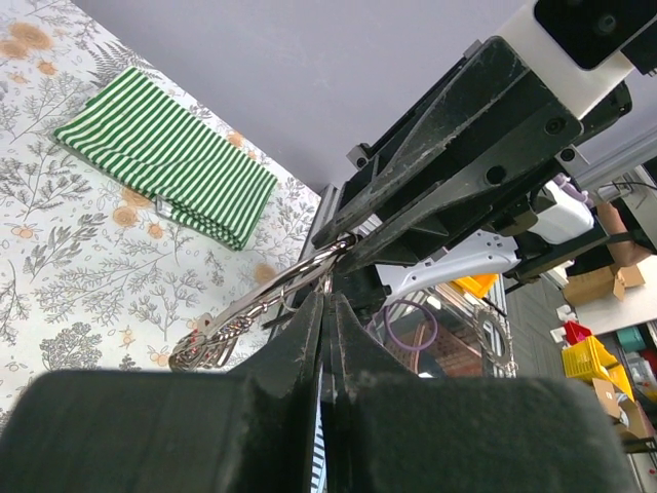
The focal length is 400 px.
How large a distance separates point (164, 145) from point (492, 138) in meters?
0.504

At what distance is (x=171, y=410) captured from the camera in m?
0.032

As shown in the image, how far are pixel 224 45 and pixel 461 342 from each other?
28.47 inches

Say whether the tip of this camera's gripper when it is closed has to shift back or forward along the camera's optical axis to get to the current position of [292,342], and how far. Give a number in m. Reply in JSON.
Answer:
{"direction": "back", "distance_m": 0.055}

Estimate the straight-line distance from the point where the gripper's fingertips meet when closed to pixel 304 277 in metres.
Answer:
0.016

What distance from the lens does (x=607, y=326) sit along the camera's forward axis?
11.365 feet

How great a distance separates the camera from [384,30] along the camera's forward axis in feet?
1.985

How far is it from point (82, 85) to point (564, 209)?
62.8cm

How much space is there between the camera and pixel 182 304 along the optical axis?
1.579 feet

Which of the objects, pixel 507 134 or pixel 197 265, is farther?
pixel 197 265

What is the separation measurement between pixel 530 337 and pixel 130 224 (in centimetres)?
321.8

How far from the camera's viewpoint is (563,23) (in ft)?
0.581

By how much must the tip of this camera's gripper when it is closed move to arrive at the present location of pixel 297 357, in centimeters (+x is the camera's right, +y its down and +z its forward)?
(-0.3, 0.4, -6.5)

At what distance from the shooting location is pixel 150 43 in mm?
672

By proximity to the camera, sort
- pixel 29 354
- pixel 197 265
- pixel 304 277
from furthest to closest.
pixel 197 265
pixel 29 354
pixel 304 277

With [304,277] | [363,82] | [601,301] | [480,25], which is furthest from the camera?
[601,301]

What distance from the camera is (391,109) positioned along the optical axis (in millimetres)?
689

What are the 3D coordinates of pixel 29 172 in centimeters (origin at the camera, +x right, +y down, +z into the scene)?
(-33.8, -8.9, 44.2)

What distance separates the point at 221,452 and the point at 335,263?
0.127m

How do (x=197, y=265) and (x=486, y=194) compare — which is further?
(x=197, y=265)

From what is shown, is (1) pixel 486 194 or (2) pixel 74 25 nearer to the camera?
(1) pixel 486 194

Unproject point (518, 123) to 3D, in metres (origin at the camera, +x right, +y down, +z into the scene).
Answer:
(0.087, -0.059, 0.182)

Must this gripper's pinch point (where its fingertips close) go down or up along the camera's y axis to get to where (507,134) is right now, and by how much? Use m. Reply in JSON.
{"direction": "up", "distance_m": 0.070}

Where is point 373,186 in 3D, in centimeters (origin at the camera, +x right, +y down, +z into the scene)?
(1.7, -2.6, 16.0)

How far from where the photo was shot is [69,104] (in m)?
0.517

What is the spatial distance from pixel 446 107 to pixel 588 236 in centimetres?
40.4

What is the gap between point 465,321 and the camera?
88.9 cm
